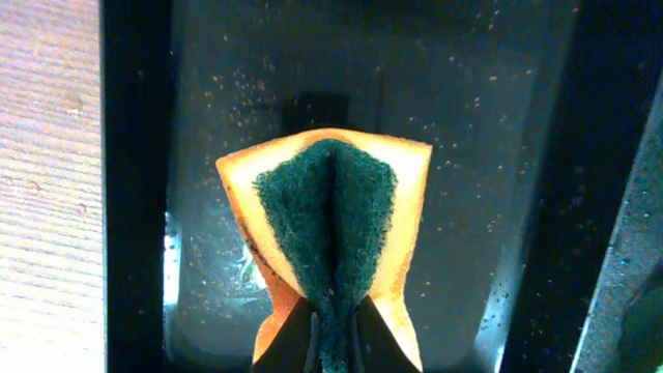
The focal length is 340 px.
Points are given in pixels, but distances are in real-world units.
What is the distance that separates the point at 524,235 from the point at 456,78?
8.4cm

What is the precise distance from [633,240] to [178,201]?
0.228m

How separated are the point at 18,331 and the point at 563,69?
0.285 metres

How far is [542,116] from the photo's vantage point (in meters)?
0.155

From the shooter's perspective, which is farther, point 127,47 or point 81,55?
point 81,55

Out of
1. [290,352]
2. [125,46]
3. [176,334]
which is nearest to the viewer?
[290,352]

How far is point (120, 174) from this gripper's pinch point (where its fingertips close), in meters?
0.084

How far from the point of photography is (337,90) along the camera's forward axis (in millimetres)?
147

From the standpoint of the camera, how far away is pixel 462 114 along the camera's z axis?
6.02 inches

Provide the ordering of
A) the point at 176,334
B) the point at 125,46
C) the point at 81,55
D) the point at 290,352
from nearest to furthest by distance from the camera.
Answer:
1. the point at 290,352
2. the point at 125,46
3. the point at 81,55
4. the point at 176,334

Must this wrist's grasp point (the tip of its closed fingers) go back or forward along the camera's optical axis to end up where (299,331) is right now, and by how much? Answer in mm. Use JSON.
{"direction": "back", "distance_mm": 26}

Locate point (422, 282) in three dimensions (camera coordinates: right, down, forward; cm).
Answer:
(4.4, 4.8, 16.9)

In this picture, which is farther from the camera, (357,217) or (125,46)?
(125,46)

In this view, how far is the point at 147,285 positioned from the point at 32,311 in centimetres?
6.9

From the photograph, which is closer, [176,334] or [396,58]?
[396,58]

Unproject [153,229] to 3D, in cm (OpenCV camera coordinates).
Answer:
(-7.7, 1.8, 14.4)

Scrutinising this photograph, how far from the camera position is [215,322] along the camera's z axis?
0.166m

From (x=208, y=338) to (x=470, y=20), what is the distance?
0.635 ft

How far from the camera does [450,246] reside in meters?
0.166

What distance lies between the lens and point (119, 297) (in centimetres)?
12.2

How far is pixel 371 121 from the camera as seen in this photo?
0.151m

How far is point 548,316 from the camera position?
0.152 m

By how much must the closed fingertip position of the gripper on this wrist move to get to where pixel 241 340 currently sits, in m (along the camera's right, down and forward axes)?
(-0.046, 0.044, 0.074)

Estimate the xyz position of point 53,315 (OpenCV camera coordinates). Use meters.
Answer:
(-0.136, 0.062, 0.161)

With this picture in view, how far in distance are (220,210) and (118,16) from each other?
3.28 inches

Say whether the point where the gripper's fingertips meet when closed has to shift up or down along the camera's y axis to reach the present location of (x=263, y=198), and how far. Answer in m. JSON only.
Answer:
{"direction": "up", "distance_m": 0.031}

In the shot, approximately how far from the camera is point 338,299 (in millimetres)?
78
